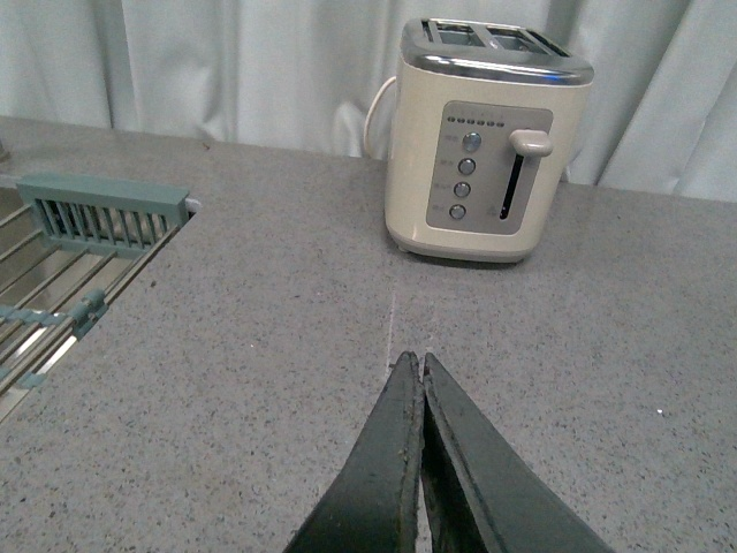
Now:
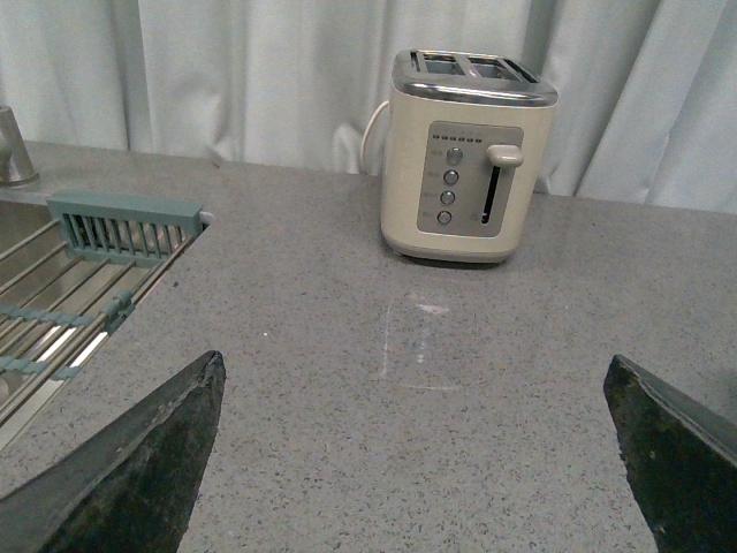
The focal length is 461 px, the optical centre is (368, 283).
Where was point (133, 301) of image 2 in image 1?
[106, 301]
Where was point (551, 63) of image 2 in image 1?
[579, 36]
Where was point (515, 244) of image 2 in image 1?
[536, 242]
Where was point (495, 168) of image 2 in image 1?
[518, 157]
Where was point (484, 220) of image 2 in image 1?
[502, 215]
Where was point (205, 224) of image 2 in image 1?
[191, 212]
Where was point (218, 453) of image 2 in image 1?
[190, 497]
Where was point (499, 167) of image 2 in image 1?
[522, 156]
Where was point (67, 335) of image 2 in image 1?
[35, 337]
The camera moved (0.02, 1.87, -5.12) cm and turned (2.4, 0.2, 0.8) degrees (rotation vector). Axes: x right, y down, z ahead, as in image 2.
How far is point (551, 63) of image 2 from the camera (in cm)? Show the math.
In image 1: (579, 36)
Lens distortion: small
Corrected for the turn = (579, 36) rotated by (-2.4, -0.2, -0.8) degrees = (569, 58)
Shift in x = 569 - 551 = 18 px
Pixels from centre = 569 - 368 = 201 px
Depth = (focal length · move right - pixels from centre · move ahead) / shift = (461 · 0.02 - 201 · (-5.12)) / 18 = (9.22 - (-1029.12)) / 18 = 1038.34 / 18 = 57.7 cm
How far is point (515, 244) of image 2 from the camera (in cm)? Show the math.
In image 1: (536, 242)
Lens distortion: small
Corrected for the turn = (536, 242) rotated by (-2.4, -0.2, -0.8) degrees = (533, 259)
Shift in x = 533 - 515 = 18 px
Pixels from centre = 533 - 368 = 165 px
Depth = (focal length · move right - pixels from centre · move ahead) / shift = (461 · 0.02 - 165 · (-5.12)) / 18 = (9.22 - (-844.8)) / 18 = 854.02 / 18 = 47.4 cm
